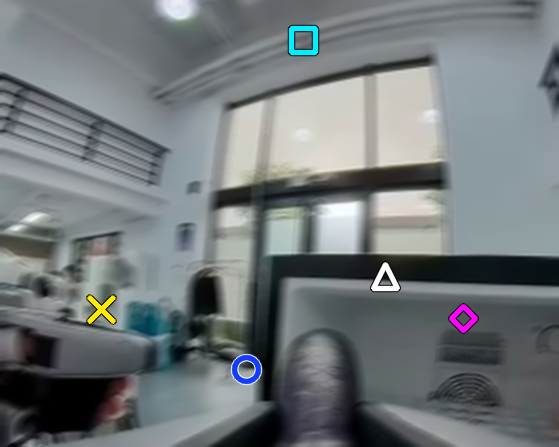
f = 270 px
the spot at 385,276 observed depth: 0.2 metres
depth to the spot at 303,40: 3.7 metres
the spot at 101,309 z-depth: 4.5 metres
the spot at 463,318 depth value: 0.3 metres
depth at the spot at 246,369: 3.4 metres
